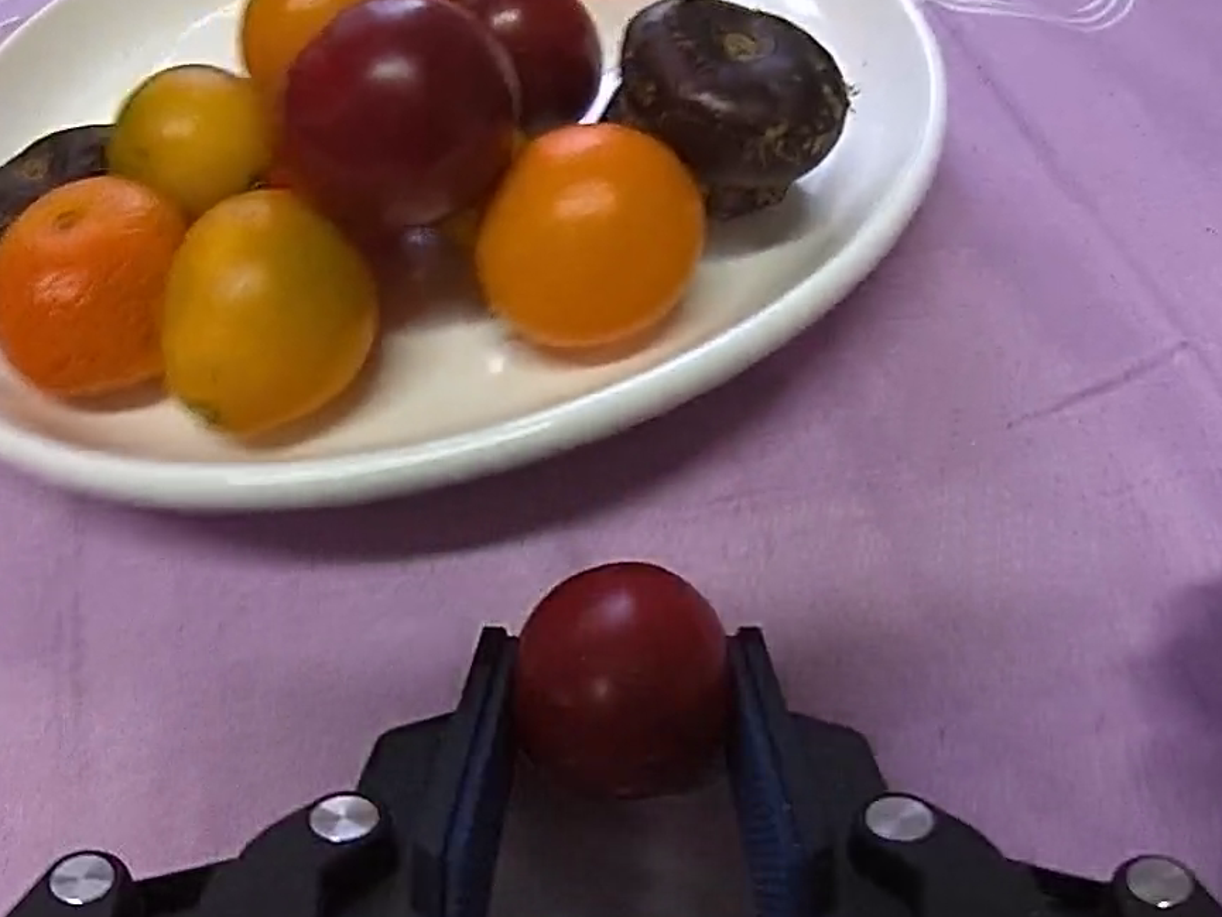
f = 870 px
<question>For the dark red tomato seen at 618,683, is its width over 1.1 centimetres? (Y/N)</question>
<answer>Y</answer>
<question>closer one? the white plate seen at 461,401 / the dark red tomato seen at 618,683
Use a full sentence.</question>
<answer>Weighing the white plate seen at 461,401 against the dark red tomato seen at 618,683 for camera distance, the nearer is the dark red tomato.</answer>
